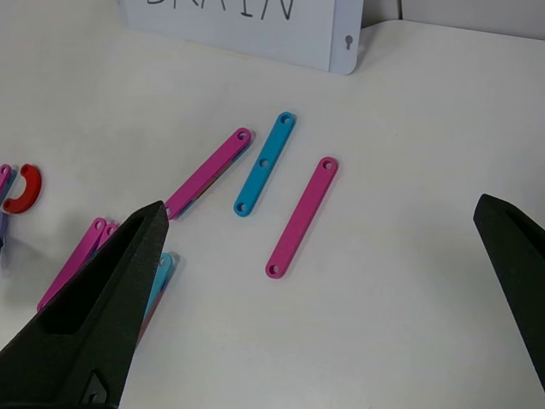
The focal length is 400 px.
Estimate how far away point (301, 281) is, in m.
0.377
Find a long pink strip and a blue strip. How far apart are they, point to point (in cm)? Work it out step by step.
Long pink strip: at (94, 232), depth ≈ 45.7 cm
Blue strip: at (286, 121), depth ≈ 41.9 cm
Difference in the image plane ≈ 24.9 cm
Depth difference = 45.7 - 41.9 = 3.8 cm
Total distance = sqrt(difference in the image plane^2 + depth difference^2) = sqrt(24.9^2 + 3.8^2) = 25.2 cm
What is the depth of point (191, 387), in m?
0.383
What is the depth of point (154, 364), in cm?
40.2
